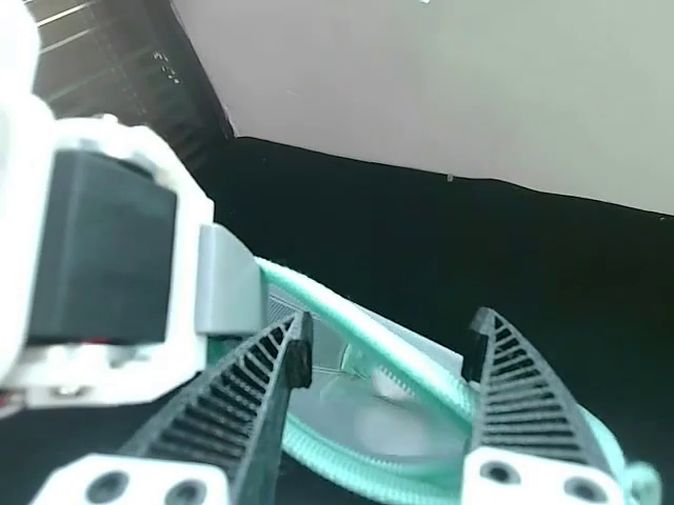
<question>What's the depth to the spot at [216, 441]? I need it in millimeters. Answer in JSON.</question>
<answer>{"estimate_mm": 87}</answer>
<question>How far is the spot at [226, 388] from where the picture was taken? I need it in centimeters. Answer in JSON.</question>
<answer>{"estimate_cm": 10.1}</answer>
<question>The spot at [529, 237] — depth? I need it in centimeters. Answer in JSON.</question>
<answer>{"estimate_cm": 39.5}</answer>
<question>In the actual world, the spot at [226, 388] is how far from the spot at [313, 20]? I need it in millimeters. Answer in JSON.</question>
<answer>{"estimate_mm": 422}</answer>
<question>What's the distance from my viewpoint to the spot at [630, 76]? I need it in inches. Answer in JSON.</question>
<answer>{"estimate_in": 12.4}</answer>
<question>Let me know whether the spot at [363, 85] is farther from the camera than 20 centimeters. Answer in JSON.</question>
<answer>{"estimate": true}</answer>
